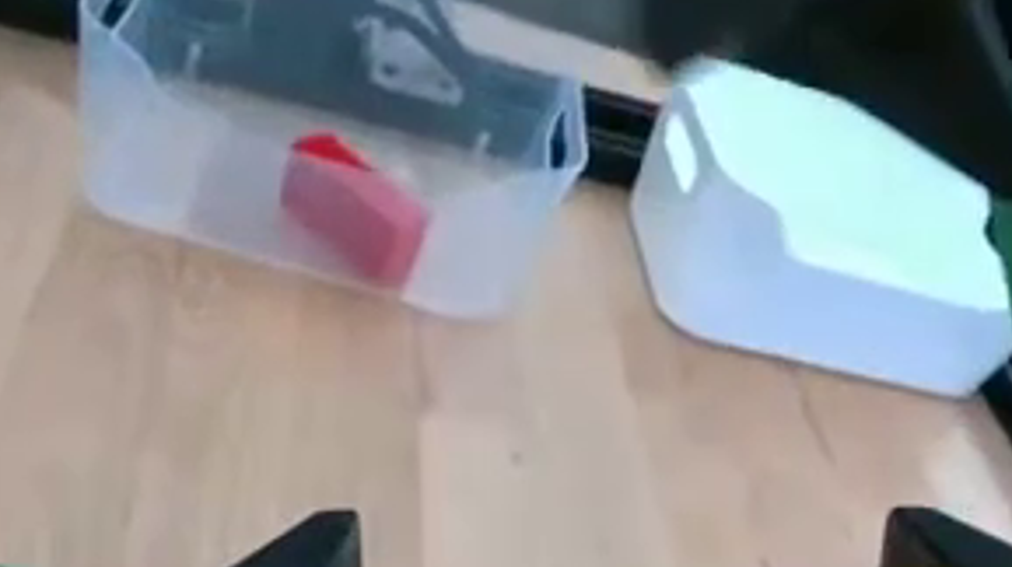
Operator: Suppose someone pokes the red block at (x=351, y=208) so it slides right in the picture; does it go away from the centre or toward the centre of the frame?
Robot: toward the centre
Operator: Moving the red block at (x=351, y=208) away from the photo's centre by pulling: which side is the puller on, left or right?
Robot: left
